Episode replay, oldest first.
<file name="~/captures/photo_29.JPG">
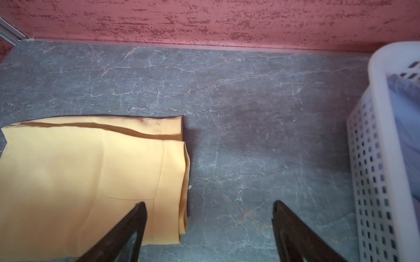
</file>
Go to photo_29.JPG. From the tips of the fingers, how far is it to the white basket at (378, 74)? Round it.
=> 21cm
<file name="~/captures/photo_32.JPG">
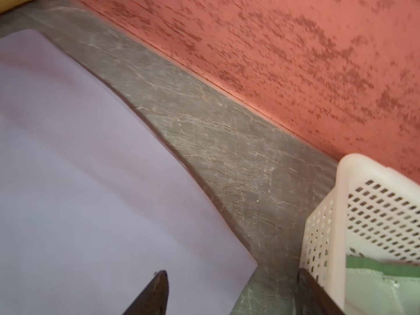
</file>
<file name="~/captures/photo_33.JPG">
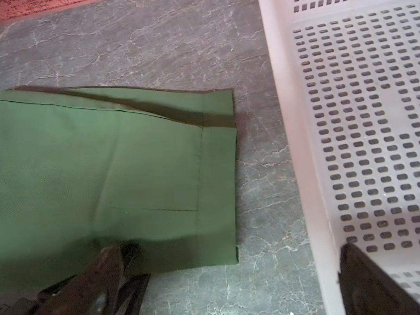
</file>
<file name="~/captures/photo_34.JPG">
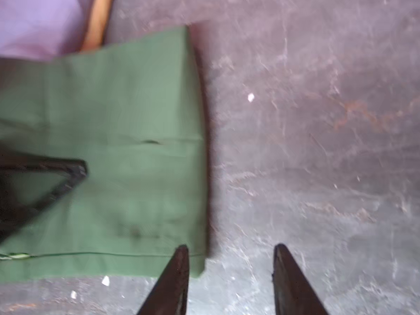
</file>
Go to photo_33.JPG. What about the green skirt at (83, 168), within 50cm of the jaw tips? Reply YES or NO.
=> YES
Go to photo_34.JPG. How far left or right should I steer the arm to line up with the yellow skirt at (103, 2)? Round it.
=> left by 19cm
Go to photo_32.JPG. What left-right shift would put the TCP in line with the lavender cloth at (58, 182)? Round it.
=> left by 18cm
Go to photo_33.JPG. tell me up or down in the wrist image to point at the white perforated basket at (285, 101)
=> up
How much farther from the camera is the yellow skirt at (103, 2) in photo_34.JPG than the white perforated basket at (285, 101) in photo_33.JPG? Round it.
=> 20cm
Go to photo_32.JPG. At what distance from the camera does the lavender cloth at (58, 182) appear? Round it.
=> 20cm
